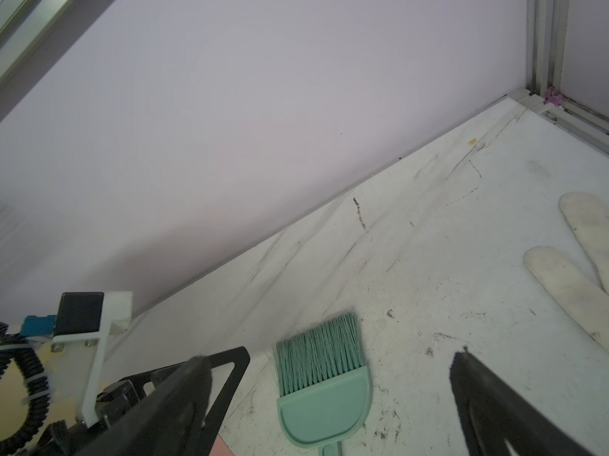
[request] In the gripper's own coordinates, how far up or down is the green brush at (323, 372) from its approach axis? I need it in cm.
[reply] Go 19.9 cm down.
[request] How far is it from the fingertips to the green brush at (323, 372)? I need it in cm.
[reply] That's about 24.0 cm.
